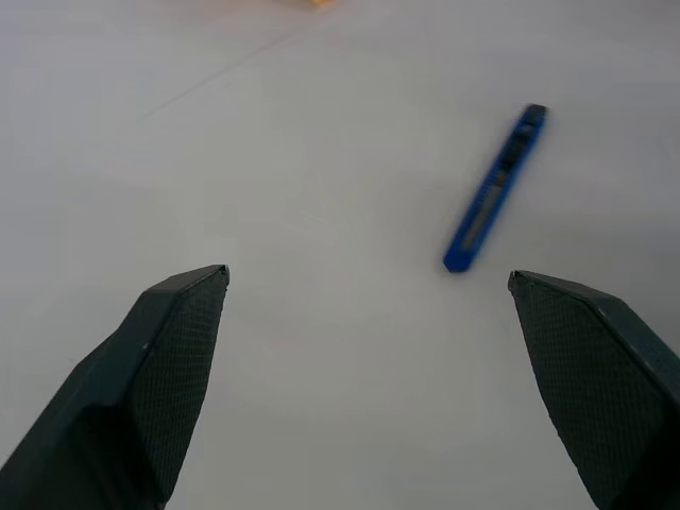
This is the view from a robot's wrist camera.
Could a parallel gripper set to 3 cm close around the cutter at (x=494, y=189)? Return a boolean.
true
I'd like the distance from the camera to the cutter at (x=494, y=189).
Maybe 23.0 cm.
